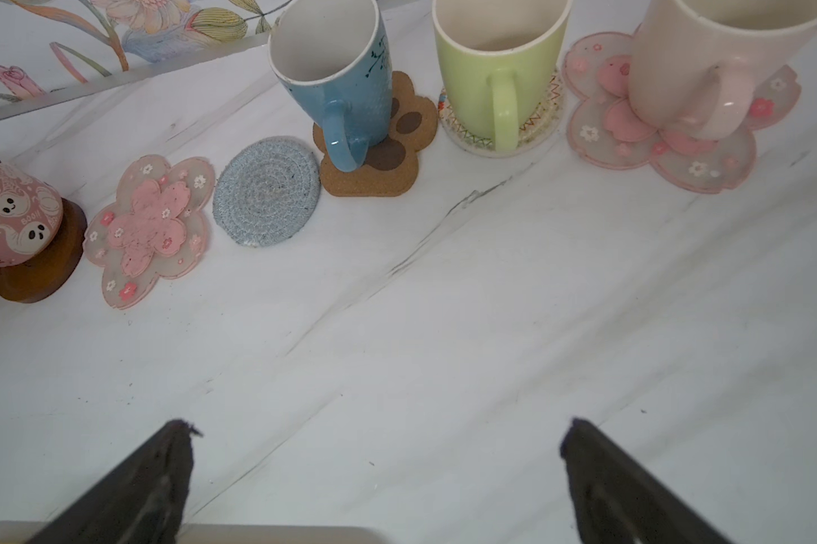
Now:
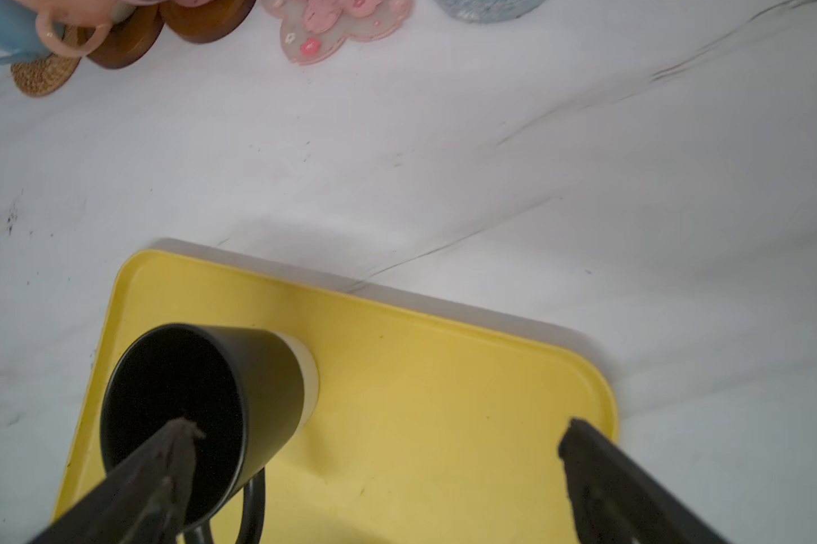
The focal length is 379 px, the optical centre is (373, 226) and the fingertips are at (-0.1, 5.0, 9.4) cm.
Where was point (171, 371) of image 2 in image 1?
out of view
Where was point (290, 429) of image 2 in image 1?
out of view
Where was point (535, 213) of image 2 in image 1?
[323, 414]
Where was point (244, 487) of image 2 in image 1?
out of view
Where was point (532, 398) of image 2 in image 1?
out of view
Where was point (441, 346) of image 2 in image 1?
out of view
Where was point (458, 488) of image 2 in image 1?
out of view
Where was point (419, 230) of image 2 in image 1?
[231, 454]
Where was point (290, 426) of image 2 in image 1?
out of view
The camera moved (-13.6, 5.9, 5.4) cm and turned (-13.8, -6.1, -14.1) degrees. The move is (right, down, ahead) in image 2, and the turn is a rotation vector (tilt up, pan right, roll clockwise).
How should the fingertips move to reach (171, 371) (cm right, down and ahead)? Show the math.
In image 1: out of view, so can't triangulate
Depth by eye ≈ 22.1 cm
Right of the camera ≈ -11.8 cm
Down from the camera ≈ 7.9 cm
Offset = (right, down, depth) - fingertips = (-11.8, 7.9, 22.1) - (-0.1, 5.0, 9.4) = (-11.7, 2.9, 12.7) cm
If I closed now, would that point be between the fingertips? no
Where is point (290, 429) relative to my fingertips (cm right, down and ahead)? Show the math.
In image 1: out of view, so can't triangulate
Depth by eye ≈ 22.6 cm
Right of the camera ≈ -5.0 cm
Down from the camera ≈ 11.4 cm
Offset = (right, down, depth) - fingertips = (-5.0, 11.4, 22.6) - (-0.1, 5.0, 9.4) = (-4.9, 6.4, 13.2) cm
If I closed now, would that point be between the fingertips? no
